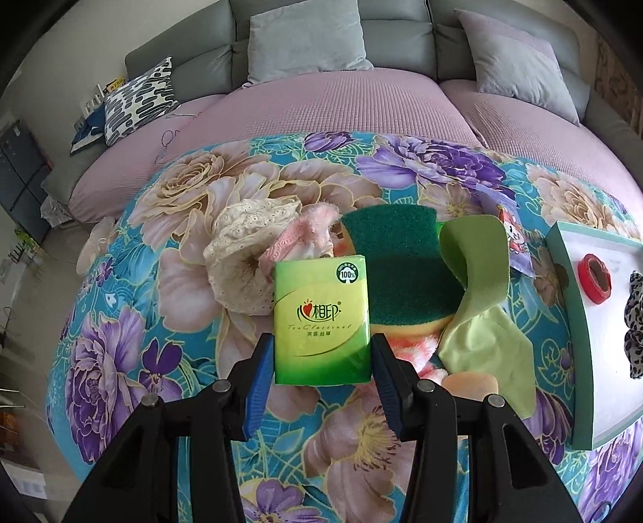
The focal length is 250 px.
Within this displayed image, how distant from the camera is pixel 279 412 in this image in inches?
6.27

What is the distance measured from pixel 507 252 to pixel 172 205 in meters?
0.365

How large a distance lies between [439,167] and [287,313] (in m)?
0.265

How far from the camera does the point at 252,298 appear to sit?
0.636ft

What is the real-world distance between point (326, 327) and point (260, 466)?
4.94 inches

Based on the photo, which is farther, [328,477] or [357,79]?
[357,79]

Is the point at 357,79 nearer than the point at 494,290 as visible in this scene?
No

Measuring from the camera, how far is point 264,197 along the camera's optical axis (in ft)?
0.873

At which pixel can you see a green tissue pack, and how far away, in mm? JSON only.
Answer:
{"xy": [322, 318], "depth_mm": 115}

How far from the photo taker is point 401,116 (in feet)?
1.153

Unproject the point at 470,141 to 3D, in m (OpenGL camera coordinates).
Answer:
(0.268, 0.243, -0.332)

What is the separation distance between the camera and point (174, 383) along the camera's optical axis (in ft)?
0.572

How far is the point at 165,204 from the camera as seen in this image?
29.4cm

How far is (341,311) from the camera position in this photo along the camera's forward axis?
115 millimetres

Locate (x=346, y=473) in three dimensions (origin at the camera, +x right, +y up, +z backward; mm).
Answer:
(17, -134, -129)

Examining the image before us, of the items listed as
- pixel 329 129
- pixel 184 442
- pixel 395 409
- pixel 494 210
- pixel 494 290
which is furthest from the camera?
pixel 329 129

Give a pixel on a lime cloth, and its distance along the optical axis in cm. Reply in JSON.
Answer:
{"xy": [478, 294], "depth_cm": 10.6}

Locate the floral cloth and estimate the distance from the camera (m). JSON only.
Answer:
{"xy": [161, 322], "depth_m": 0.207}

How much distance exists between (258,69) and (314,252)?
0.766 metres

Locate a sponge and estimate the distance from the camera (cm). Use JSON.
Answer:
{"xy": [396, 278], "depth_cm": 14.0}

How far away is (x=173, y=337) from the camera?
0.646ft
